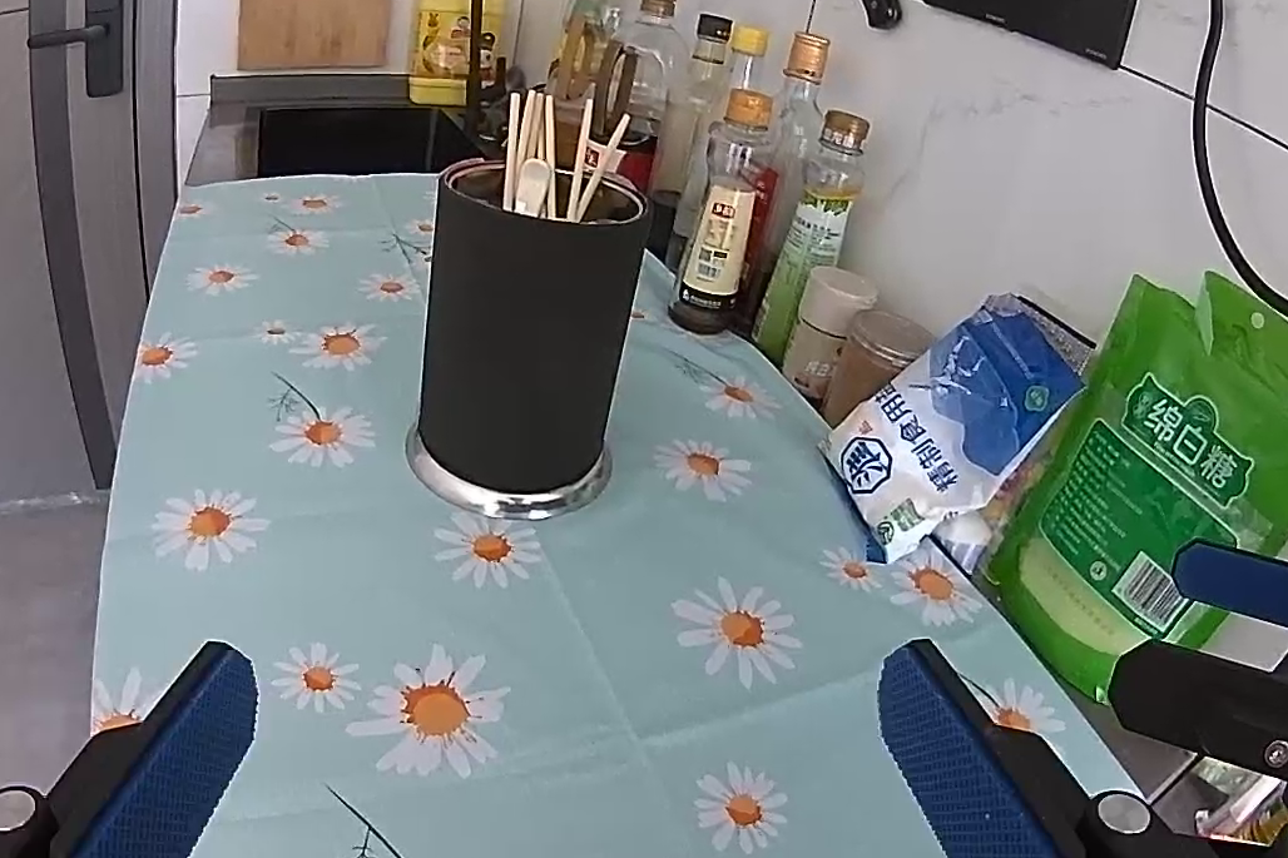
> Is the black utensil holder @ (526, 338) over 5 centimetres across? (yes/no)
Yes
> What is the camera-frame offset (left/right, up/down, forward/back) of the black utensil holder @ (526, 338) relative to the small white spoon @ (534, 186)?
Left by 0.1 centimetres, down by 8.8 centimetres, back by 3.9 centimetres
